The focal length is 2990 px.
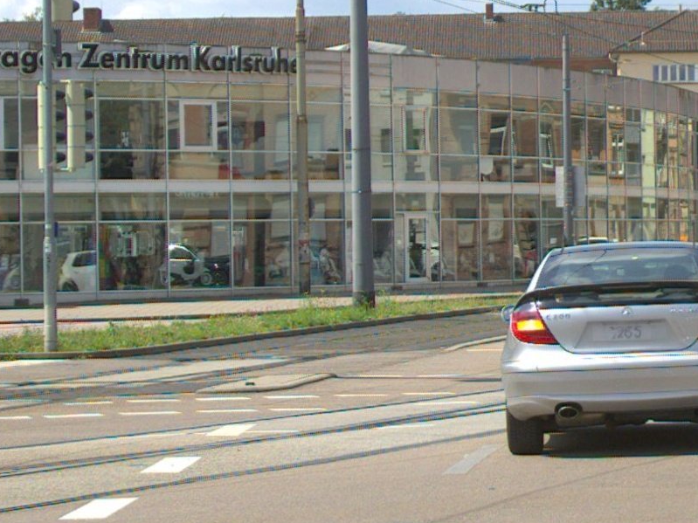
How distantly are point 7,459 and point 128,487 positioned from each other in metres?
2.66

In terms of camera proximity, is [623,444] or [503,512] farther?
[623,444]

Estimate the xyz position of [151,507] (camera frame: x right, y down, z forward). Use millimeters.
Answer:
(-1061, 1314, 16159)

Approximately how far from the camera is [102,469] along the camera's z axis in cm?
1912

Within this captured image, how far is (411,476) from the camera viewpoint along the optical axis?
58.3ft

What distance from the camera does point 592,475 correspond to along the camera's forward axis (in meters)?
17.2

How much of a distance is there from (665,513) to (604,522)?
0.48m

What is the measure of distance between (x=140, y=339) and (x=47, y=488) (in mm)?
21197

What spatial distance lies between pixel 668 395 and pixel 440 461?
154cm

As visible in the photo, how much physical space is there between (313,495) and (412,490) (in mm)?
562

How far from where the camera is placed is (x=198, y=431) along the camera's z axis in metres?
22.7

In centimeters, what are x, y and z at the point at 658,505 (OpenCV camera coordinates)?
(163, 128, 1571)

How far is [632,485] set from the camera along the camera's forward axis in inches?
658

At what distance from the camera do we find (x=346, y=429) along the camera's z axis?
22966mm

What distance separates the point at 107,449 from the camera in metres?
21.0

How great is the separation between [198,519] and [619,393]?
13.6ft

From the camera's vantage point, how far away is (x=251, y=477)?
1826cm

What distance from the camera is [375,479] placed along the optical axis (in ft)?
57.1

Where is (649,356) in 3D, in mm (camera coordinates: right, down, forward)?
(1868, 587, 18588)
